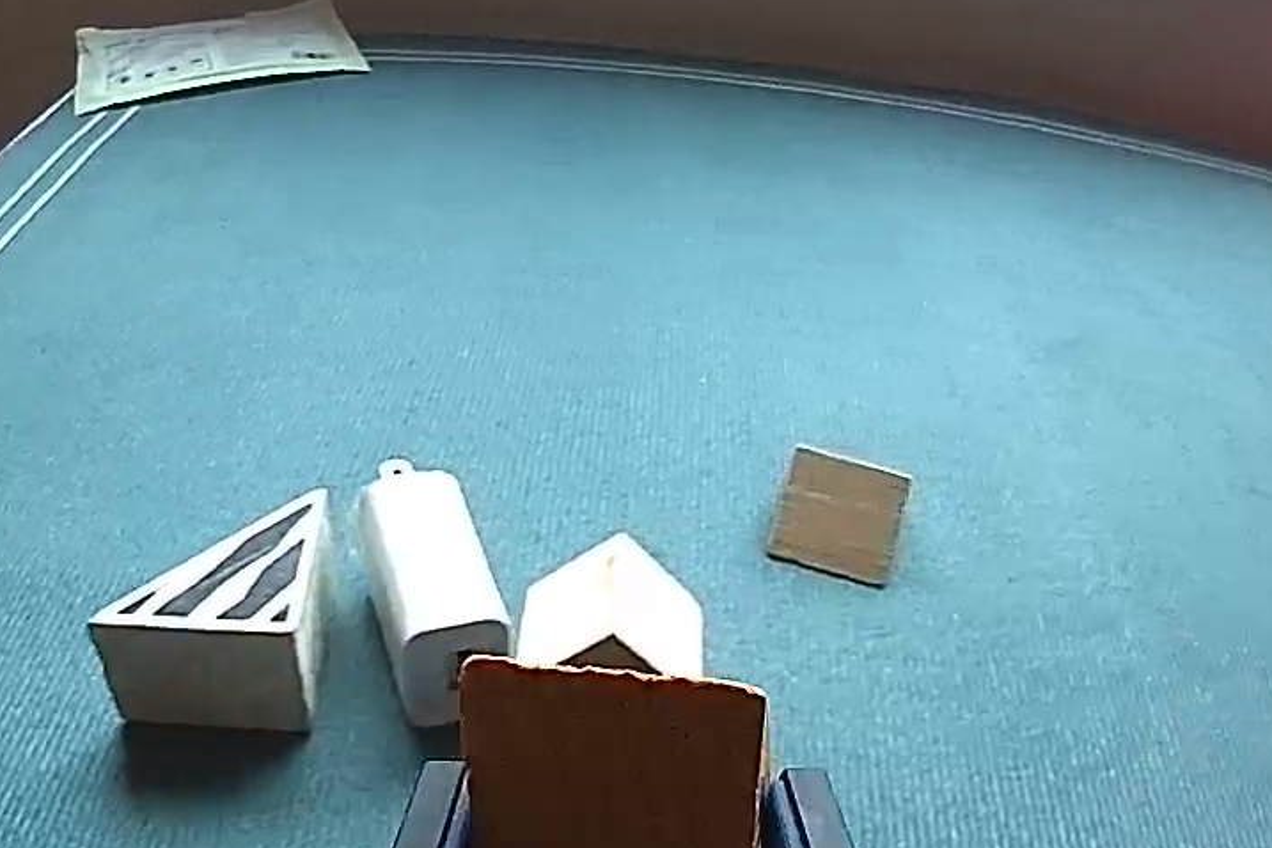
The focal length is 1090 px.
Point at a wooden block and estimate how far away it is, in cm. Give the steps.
Pixel: (609, 785)
Edges: (471, 805), (755, 835)
Apparent span = √((755 − 471)² + (835 − 805)²) = 286 px
Actual span ≈ 2.9 cm
Depth = focal length × actual span ÷ apparent span = 1090 × 2.9 ÷ 286 = 11.1 cm
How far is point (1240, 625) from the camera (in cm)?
25.3
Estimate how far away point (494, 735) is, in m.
0.10
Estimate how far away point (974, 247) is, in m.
0.41
